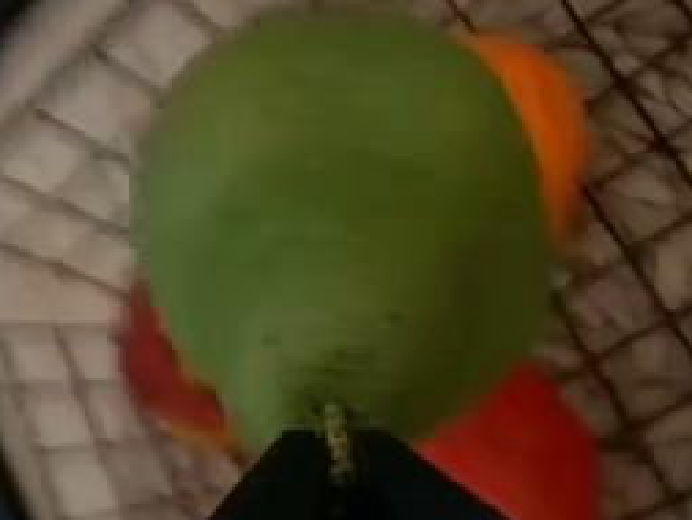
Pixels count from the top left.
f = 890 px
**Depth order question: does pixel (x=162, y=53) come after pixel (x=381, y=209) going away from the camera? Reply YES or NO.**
YES

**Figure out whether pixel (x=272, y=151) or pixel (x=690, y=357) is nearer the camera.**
pixel (x=272, y=151)

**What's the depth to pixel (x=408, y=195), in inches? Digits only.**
5.2

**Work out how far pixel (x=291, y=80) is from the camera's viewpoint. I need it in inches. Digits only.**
5.5

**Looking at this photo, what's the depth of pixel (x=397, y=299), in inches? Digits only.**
5.0

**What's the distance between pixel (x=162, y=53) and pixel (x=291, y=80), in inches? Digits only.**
11.9

